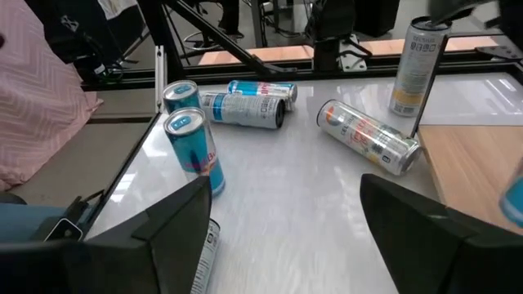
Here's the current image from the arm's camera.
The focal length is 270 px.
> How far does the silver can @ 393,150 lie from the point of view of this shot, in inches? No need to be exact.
~14 inches.
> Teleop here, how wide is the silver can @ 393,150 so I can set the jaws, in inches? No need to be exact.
~2 inches.
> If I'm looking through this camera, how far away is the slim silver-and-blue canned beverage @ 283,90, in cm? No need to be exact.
~49 centimetres.
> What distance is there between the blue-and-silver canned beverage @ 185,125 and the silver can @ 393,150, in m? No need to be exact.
~0.28 metres.
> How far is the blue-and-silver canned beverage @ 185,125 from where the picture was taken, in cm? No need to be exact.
~32 centimetres.
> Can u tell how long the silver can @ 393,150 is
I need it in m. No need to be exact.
~0.16 metres.
